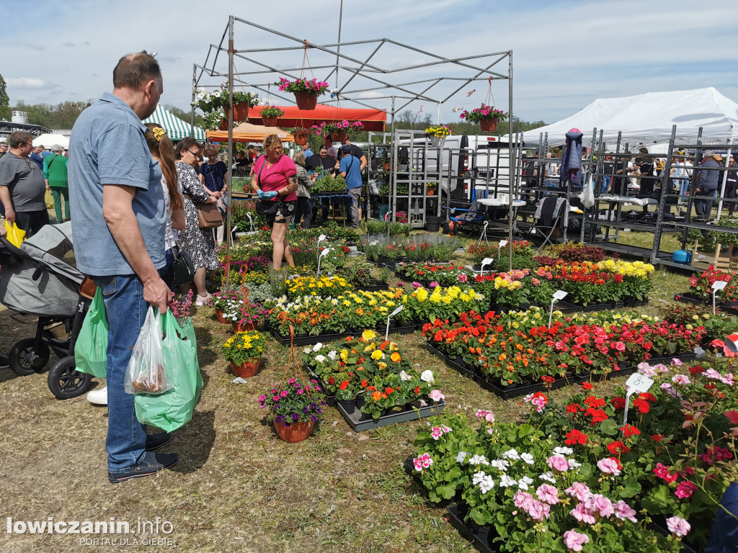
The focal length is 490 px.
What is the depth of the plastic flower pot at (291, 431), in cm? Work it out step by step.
Edges: (273, 425), (314, 424)
True size ≈ 26.7 cm
Size in pixels = √((314 − 273)² + (425 − 424)²) = 41 px
Depth = focal length × true size / size in pixels = 490 × 26.7 / 41 = 319.1 cm
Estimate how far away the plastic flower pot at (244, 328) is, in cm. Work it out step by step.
Edges: (231, 326), (257, 325)
True size ≈ 25.7 cm
Size in pixels = √((257 − 231)² + (326 − 325)²) = 26 px
Depth = focal length × true size / size in pixels = 490 × 25.7 / 26 = 484.3 cm
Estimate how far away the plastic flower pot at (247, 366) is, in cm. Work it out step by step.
Edges: (230, 366), (260, 361)
True size ≈ 26.3 cm
Size in pixels = √((260 − 230)² + (366 − 361)²) = 30 px
Depth = focal length × true size / size in pixels = 490 × 26.3 / 30 = 429.6 cm
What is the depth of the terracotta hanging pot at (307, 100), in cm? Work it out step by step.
Edges: (294, 95), (318, 95)
True size ≈ 34.1 cm
Size in pixels = 318 − 294 = 24 px
Depth = focal length × true size / size in pixels = 490 × 34.1 / 24 = 696.2 cm
